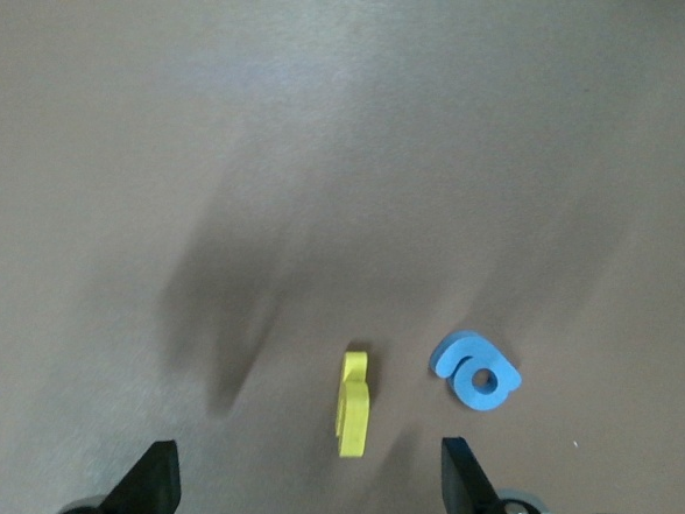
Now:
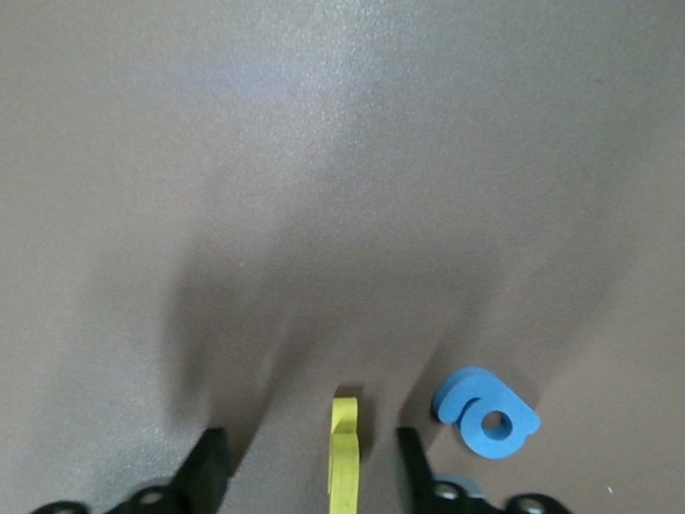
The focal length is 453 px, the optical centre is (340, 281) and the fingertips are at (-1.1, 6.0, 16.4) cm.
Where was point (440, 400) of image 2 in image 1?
[438, 357]
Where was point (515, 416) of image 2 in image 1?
[501, 374]
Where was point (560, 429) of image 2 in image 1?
[538, 388]
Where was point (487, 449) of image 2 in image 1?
[475, 401]
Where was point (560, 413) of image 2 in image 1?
[539, 374]
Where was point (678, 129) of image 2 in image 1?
[649, 136]
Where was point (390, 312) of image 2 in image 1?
[398, 280]
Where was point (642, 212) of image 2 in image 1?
[616, 205]
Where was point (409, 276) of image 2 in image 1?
[416, 249]
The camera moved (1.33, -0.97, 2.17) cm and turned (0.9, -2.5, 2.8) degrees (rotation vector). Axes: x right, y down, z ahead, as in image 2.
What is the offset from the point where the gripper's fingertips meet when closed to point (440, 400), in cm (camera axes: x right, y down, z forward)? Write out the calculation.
Match in image 1: (438, 357)
Lens distortion: small
With the camera's turn undone = (438, 357) rotated by (-0.9, 2.5, -2.8) degrees = (463, 360)
Disparity in y = 360 - 400 = -40 px
Pixels from centre = 360 - 281 = 79 px
Depth = (focal length * move down - pixels from centre * move ahead) / disparity = (453 * (-0.97) - 79 * 2.17) / (-40) = (-439.41 - 171.43) / (-40) = -610.84 / (-40) = 15.3 cm
Right of the camera = (x - centre x) * depth / focal length = (440 - 340) * 15.3 / 453 = 3.4 cm
Down from the camera = (y - centre y) * depth / focal length = (400 - 281) * 15.3 / 453 = 4.0 cm
Offset = (right, down, depth) - fingertips = (3.4, 4.0, 15.3) - (-1.1, 6.0, 16.4) = (4.5, -2.0, -1.1) cm
Would the fingertips close on that exact spot? no
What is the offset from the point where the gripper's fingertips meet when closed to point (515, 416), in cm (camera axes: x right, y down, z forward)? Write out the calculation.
Match in image 1: (501, 374)
Lens distortion: small
With the camera's turn undone = (501, 374) rotated by (-0.9, 2.5, -2.8) degrees = (529, 374)
Disparity in y = 374 - 416 = -42 px
Pixels from centre = 374 - 281 = 93 px
Depth = (focal length * move down - pixels from centre * move ahead) / disparity = (453 * (-0.97) - 93 * 2.17) / (-42) = (-439.41 - 201.81) / (-42) = -641.22 / (-42) = 15.3 cm
Right of the camera = (x - centre x) * depth / focal length = (515 - 340) * 15.3 / 453 = 5.9 cm
Down from the camera = (y - centre y) * depth / focal length = (416 - 281) * 15.3 / 453 = 4.6 cm
Offset = (right, down, depth) - fingertips = (5.9, 4.6, 15.3) - (-1.1, 6.0, 16.4) = (7.0, -1.4, -1.1) cm
Would the fingertips close on that exact spot? no
